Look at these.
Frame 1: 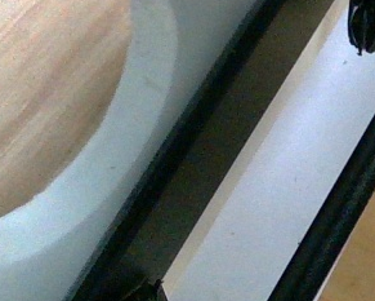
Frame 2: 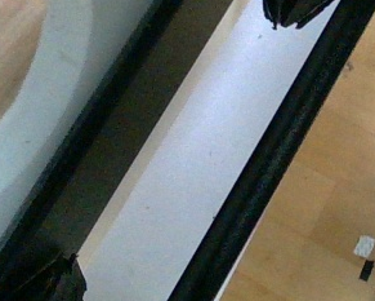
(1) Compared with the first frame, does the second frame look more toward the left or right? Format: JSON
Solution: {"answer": "right"}
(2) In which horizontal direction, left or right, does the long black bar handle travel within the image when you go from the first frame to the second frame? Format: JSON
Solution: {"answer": "left"}
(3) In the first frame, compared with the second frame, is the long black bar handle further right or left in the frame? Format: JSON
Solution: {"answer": "right"}
